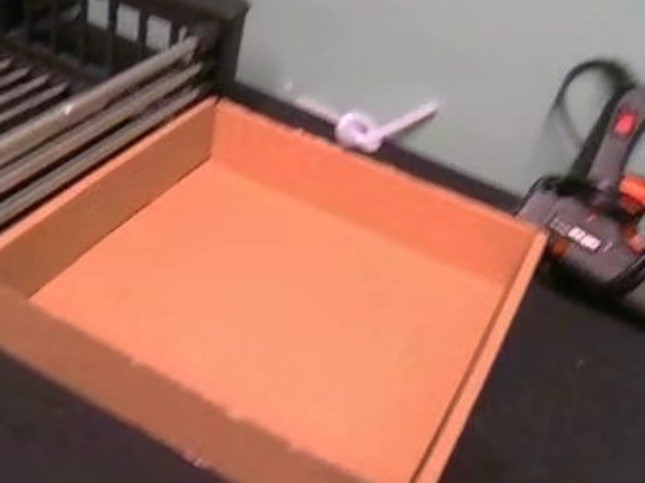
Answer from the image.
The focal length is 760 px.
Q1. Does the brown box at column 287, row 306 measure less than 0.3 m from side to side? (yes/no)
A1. yes

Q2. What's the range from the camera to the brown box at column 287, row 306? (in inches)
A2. Maybe 15 in.

